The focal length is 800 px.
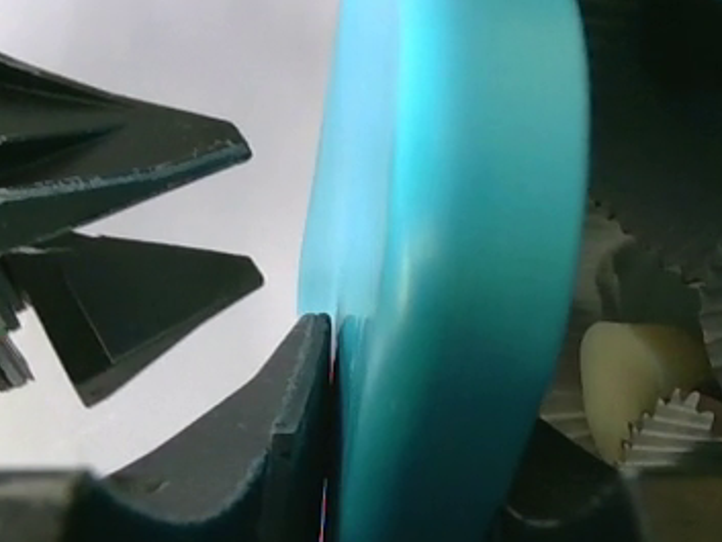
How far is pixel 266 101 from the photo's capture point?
0.438 metres

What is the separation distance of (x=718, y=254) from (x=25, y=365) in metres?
0.223

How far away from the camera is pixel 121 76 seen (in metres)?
0.422

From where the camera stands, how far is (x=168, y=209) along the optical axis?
440 mm

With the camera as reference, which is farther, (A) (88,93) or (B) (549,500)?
(A) (88,93)

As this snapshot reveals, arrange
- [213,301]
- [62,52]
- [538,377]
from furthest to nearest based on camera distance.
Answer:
1. [62,52]
2. [213,301]
3. [538,377]

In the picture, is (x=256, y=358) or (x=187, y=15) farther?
(x=256, y=358)

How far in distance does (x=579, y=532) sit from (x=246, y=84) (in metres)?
0.414

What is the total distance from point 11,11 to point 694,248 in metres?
0.377

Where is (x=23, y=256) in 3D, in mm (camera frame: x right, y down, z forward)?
(-126, -6, 302)

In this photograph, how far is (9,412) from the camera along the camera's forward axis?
1.466 ft

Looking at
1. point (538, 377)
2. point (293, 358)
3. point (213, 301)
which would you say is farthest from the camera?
point (213, 301)

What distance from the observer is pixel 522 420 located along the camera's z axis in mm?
64

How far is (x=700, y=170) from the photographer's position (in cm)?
14.7

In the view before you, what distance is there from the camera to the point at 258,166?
1.460 ft

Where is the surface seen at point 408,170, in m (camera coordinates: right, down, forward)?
(0.004, -0.008, 0.060)

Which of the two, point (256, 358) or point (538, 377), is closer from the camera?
point (538, 377)

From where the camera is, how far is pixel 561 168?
58mm

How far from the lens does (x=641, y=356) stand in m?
0.172

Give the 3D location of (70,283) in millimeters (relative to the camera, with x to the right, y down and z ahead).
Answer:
(-107, 4, 299)

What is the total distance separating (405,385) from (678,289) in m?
0.131

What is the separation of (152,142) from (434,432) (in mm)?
185

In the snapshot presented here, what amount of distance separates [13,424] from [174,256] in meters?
0.208
